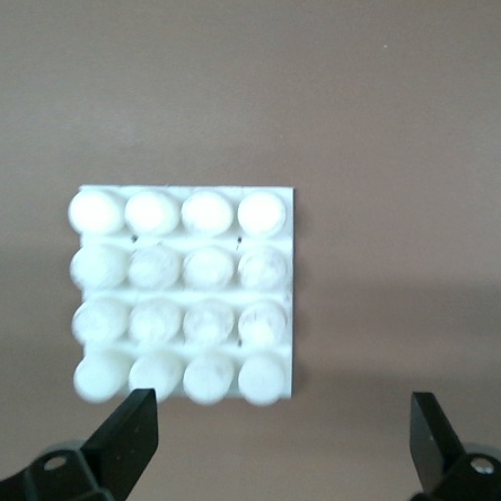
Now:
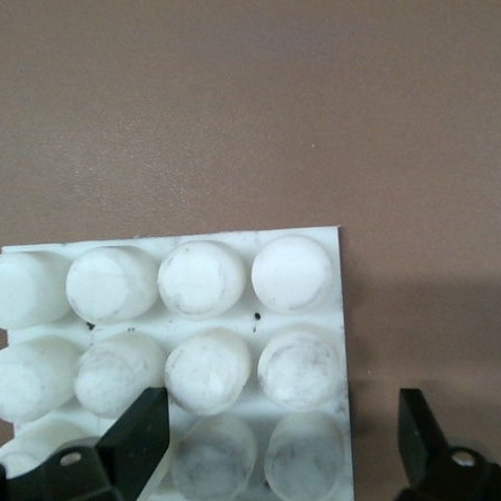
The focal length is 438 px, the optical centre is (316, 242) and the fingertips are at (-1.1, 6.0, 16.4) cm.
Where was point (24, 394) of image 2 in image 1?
[96, 273]
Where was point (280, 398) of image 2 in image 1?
[250, 285]
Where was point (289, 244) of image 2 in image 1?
[262, 196]
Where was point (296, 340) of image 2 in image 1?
[261, 252]
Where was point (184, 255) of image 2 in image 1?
[197, 198]
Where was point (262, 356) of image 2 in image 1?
[241, 260]
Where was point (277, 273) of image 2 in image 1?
[253, 212]
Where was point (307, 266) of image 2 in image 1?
[271, 210]
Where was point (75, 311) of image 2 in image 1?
[128, 227]
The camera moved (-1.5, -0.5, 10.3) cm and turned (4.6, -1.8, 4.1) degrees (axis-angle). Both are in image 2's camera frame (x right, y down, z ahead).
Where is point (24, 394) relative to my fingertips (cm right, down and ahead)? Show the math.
Match in image 1: (96, 273)
Lens distortion: small
Corrected for the turn = (96, 273) rotated by (-4.6, 1.8, -4.1) degrees = (115, 323)
Disparity in x = 115 - 24 = 91 px
Pixels from centre = 115 - 316 = -201 px
Depth = (focal length × move right - pixels from centre × move ahead) / disparity = (438 × (-1.5) - (-201) × 10.3) / 91 = (-657 - (-2070.3)) / 91 = 1413.3 / 91 = 15.5 cm
Right of the camera ≈ -10.5 cm
Down from the camera ≈ 5.5 cm
Offset = (right, down, depth) - fingertips = (-10.5, 5.5, 15.5) - (-1.1, 6.0, 16.4) = (-9.4, -0.5, -0.9) cm
Between the fingers? no
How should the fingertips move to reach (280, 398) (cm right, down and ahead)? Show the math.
Match in image 1: (250, 285)
Lens distortion: small
Corrected for the turn = (250, 285) rotated by (-4.6, 1.8, -4.1) degrees = (268, 325)
Disparity in y = 325 - 398 = -73 px
Pixels from centre = 325 - 242 = 83 px
Depth = (focal length × move down - pixels from centre × move ahead) / disparity = (438 × (-0.5) - 83 × 10.3) / (-73) = (-219 - 854.9) / (-73) = -1073.9 / (-73) = 14.7 cm
Right of the camera = (x - centre x) × depth / focal length = (280 - 316) × 14.7 / 438 = -1.2 cm
Down from the camera = (y - centre y) × depth / focal length = (398 - 242) × 14.7 / 438 = 5.2 cm
Offset = (right, down, depth) - fingertips = (-1.2, 5.2, 14.7) - (-1.1, 6.0, 16.4) = (-0.1, -0.8, -1.7) cm
Between the fingers? yes
